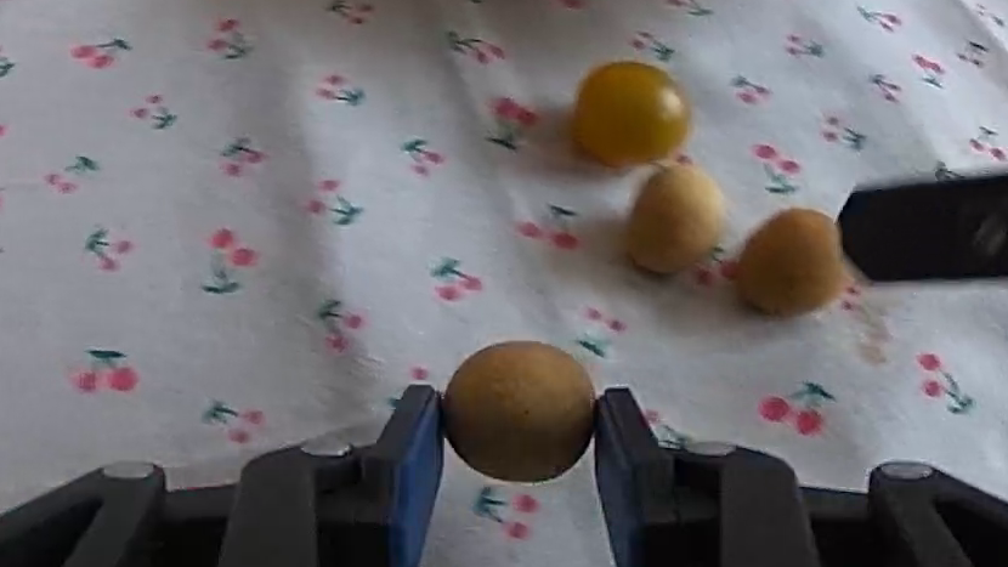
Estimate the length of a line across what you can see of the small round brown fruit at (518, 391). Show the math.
True size ≈ 2.3 cm
Endpoints: (518, 341), (518, 483)
Apparent size = 483 - 341 = 142 px
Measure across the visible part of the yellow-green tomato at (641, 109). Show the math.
True size ≈ 3.3 cm
Endpoints: (567, 127), (685, 100)
Apparent size = √((685 - 567)² + (127 - 100)²) = 121 px
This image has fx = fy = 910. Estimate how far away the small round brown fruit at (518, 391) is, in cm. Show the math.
Depth = focal length · true size / apparent size = 910 · 2.3 / 142 = 14.7 cm
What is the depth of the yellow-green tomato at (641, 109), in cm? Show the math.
Depth = focal length · true size / apparent size = 910 · 3.3 / 121 = 24.8 cm
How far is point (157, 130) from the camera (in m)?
0.240
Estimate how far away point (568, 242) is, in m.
0.231
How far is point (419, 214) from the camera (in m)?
0.230
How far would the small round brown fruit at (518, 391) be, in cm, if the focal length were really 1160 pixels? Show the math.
Depth = focal length · true size / apparent size = 1160 · 2.3 / 142 = 18.8 cm
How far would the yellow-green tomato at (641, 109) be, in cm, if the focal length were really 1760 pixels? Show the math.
Depth = focal length · true size / apparent size = 1760 · 3.3 / 121 = 48.0 cm
